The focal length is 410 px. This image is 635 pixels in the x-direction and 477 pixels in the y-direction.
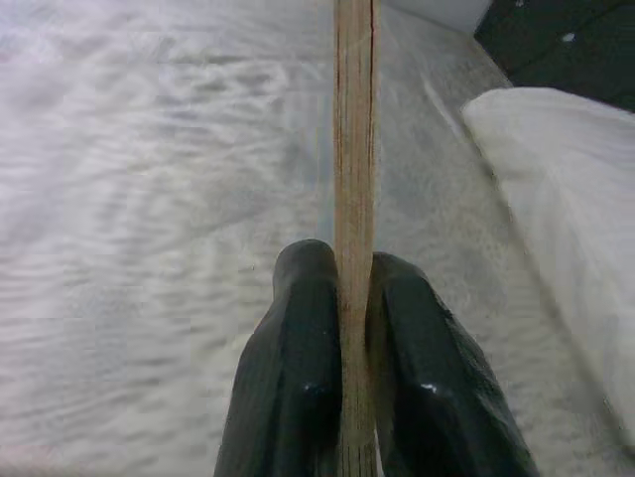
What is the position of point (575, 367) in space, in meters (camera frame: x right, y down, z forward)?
(0.268, 0.136, 0.425)

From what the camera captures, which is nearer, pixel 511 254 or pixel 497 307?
pixel 497 307

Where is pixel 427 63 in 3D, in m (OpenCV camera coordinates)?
(0.253, -0.420, 0.969)

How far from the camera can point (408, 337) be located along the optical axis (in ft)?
0.207

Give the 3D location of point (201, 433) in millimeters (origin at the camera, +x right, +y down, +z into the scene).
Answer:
(-75, 122, 251)

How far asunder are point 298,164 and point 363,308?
0.425 meters

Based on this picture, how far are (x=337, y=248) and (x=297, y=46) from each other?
0.760m

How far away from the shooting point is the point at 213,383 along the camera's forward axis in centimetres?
27.5

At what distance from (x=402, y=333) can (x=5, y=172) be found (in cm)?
39.1

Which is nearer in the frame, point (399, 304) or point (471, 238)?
point (399, 304)

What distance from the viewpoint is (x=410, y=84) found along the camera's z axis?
2.743 feet

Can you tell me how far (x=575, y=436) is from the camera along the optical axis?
0.359 metres

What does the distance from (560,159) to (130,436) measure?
57.4 centimetres

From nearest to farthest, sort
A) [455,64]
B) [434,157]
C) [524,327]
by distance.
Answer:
[524,327], [434,157], [455,64]

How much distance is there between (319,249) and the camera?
0.087 meters

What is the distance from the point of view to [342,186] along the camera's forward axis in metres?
0.082

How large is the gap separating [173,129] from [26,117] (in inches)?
5.25

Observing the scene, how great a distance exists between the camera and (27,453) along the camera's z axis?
0.712 ft

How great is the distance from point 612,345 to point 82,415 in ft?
1.488

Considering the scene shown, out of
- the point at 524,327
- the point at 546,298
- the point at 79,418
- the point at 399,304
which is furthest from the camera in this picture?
the point at 546,298

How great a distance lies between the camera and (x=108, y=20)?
56.9 centimetres

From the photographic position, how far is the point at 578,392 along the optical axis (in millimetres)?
401
